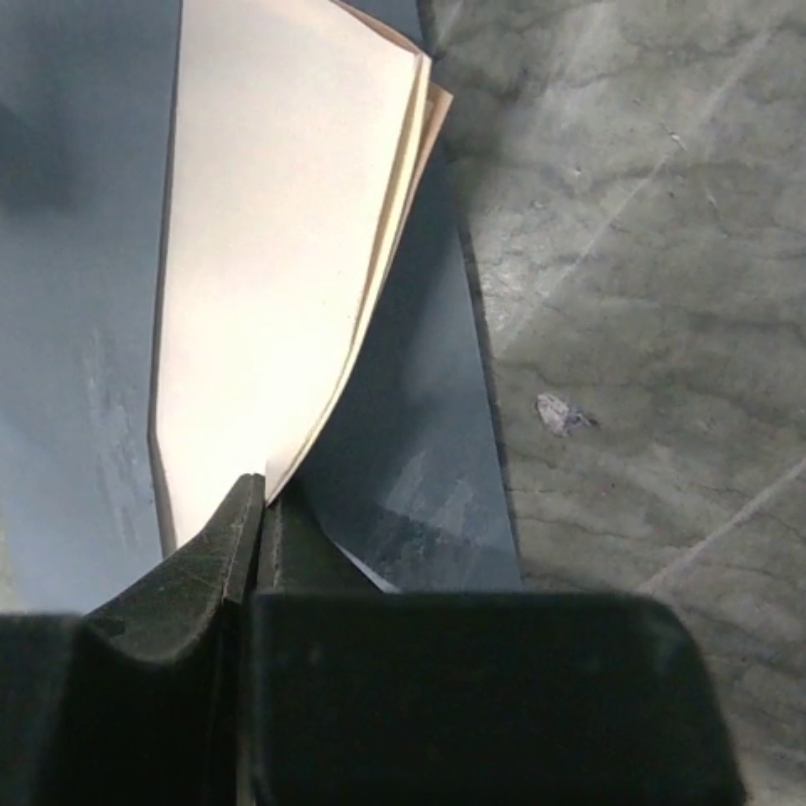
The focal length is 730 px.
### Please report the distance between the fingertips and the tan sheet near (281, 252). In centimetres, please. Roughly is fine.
Roughly 5 centimeters

